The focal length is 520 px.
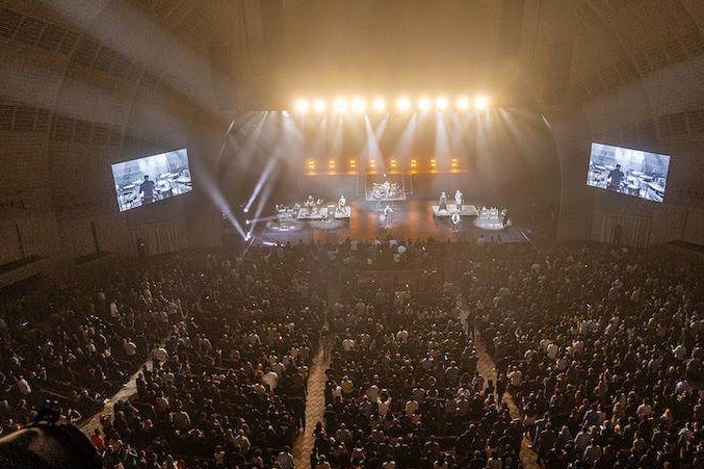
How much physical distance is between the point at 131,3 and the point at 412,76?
1102cm

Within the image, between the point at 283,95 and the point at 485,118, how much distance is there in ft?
44.1

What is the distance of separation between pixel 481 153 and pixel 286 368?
22.8 m

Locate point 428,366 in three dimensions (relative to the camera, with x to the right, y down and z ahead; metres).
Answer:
(1.84, 3.14, 12.29)

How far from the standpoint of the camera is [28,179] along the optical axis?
18905 millimetres

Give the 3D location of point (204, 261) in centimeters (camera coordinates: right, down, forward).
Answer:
(-565, 103, 2016)

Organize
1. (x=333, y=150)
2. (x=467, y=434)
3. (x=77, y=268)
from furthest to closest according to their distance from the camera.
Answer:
(x=333, y=150) → (x=77, y=268) → (x=467, y=434)

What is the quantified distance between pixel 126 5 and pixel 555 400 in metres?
17.6

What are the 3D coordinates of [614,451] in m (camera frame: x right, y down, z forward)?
(4.81, 3.99, 9.33)

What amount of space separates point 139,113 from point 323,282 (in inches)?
430

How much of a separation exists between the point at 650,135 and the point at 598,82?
3.03m

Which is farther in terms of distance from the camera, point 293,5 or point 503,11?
point 293,5

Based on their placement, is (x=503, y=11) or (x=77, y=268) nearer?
(x=503, y=11)

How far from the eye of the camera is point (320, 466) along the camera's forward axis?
9.56m

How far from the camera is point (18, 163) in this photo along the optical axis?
18.3 meters

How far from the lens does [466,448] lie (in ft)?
32.8

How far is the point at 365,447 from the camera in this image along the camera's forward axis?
9.86m

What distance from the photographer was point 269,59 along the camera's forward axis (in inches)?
688

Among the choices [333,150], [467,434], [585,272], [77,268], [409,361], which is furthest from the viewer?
[333,150]

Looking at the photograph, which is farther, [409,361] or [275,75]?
[275,75]

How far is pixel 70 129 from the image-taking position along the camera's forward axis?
770 inches

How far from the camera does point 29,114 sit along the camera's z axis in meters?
17.9

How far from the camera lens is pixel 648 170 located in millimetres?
20206
